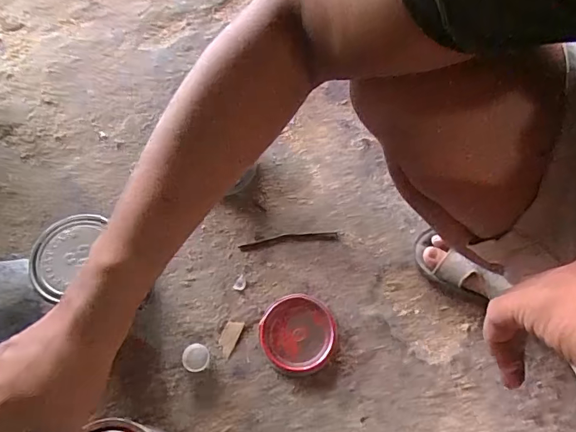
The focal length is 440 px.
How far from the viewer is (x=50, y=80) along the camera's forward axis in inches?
31.08

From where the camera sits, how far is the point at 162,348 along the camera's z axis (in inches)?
23.13

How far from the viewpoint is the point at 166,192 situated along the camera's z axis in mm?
302

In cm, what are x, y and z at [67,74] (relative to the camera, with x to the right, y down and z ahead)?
(-39.7, -25.4, 80.1)

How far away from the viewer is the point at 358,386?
57.5 centimetres

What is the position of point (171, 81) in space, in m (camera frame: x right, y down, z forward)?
(-0.206, -0.239, 0.788)

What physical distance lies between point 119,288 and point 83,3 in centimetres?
85.4

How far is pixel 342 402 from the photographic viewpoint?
569 mm

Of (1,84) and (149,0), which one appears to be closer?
(1,84)

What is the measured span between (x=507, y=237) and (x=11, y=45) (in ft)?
3.044

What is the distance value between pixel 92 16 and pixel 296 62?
0.776m

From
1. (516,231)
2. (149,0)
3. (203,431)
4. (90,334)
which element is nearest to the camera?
(90,334)

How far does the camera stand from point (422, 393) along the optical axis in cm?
57.1

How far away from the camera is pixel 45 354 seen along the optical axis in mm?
279

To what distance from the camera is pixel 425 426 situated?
0.557 metres

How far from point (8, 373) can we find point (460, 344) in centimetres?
52.9

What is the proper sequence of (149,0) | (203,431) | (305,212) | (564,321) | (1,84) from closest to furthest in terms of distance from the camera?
(564,321) < (203,431) < (305,212) < (1,84) < (149,0)

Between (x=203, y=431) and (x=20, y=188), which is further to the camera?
(x=20, y=188)

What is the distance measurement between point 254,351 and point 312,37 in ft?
1.383

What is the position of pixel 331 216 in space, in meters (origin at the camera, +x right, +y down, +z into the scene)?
(0.067, 0.000, 0.678)

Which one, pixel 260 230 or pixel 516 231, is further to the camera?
pixel 260 230

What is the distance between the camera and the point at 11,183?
694 millimetres

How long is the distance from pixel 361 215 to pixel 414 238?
0.085 meters
